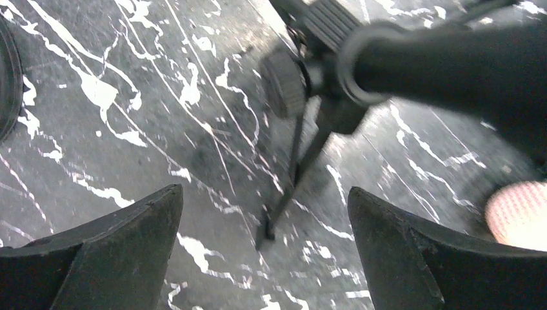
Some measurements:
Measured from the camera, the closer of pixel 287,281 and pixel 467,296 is pixel 467,296.
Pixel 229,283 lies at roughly seven inches from the camera.
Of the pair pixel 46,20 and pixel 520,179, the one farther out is pixel 520,179.
